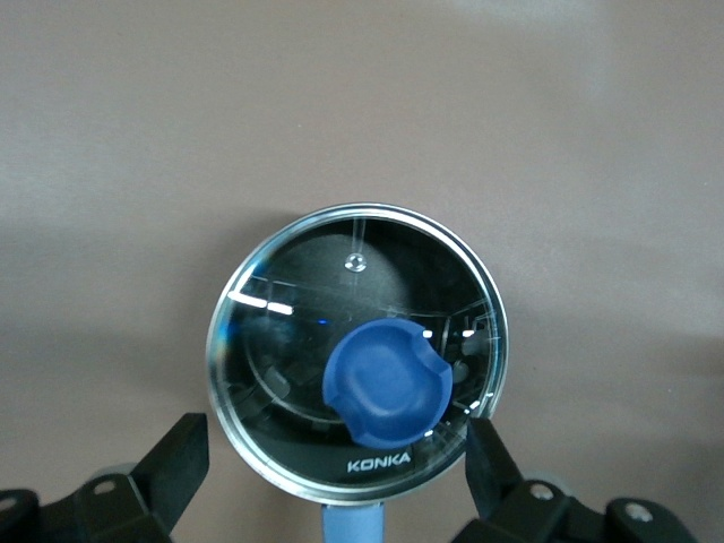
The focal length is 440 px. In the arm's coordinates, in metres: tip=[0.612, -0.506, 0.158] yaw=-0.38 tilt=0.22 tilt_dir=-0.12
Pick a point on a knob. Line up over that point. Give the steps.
Knob: pixel (386, 384)
Where the gripper would land: (307, 360)
Error right in the picture ≈ 0.028 m
Error up in the picture ≈ 0.011 m (as if seen from straight overhead; perspective puts the point's pixel below the landing spot)
Picture right, in the arm's axes = (cos(yaw), sin(yaw)) = (cos(-0.38), sin(-0.38)) = (0.929, -0.371)
Picture up, in the arm's axes = (-sin(yaw), cos(yaw)) = (0.371, 0.929)
Move = error right × picture right + error up × picture up = 0.028 × (0.929, -0.371) + 0.011 × (0.371, 0.929) = (0.030, 0.000) m
Goal = tip + move = (0.612, -0.506) + (0.030, 0.000) = (0.642, -0.506) m
Distance to move = √(0.030² + 0.000²) = 0.030 m
Lined up to begin with (within 0.02 m)? 0.030 ≥ 0.02, so no
